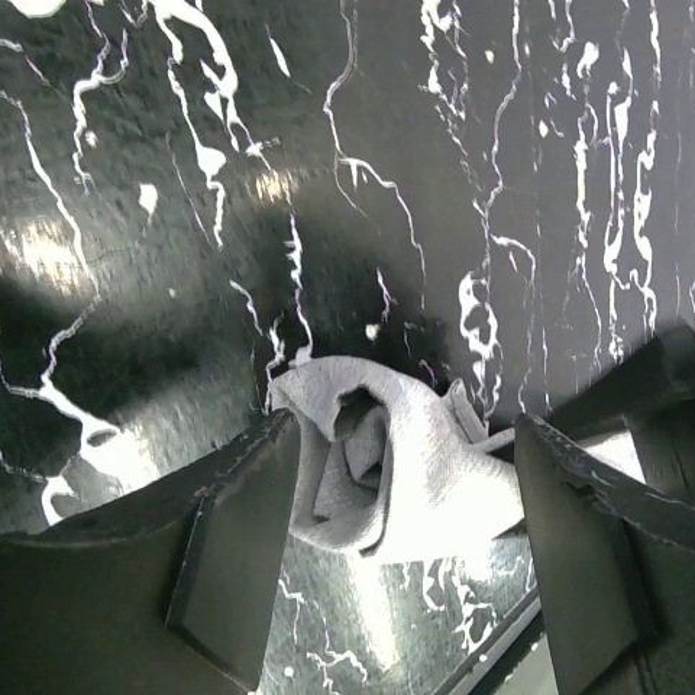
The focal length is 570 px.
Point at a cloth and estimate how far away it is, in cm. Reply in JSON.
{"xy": [401, 484], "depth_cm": 17.4}
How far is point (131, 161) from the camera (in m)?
0.14
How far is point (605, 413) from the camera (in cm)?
19.1
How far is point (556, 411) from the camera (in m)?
0.21
